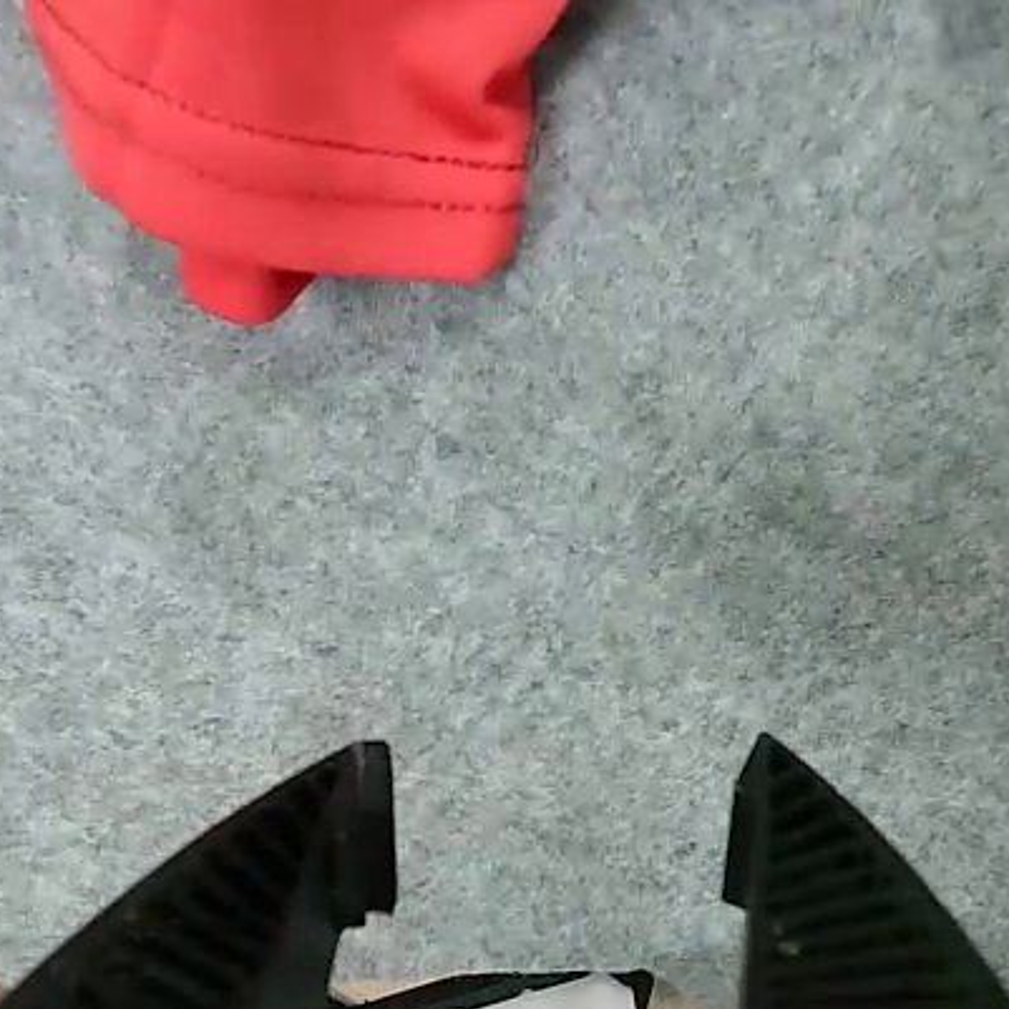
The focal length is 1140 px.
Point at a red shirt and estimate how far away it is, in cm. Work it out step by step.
Position in the image: (300, 114)
Edge pixels: (74, 162), (529, 162)
Span in pixels = 529 - 74 = 455 px
True span ≈ 6.5 cm
Distance from the camera = focal length * true span / span in pixels = 1140 * 6.5 / 455 = 16.3 cm
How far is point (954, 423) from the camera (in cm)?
19.7
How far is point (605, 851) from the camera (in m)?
0.230
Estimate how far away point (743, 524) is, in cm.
20.5
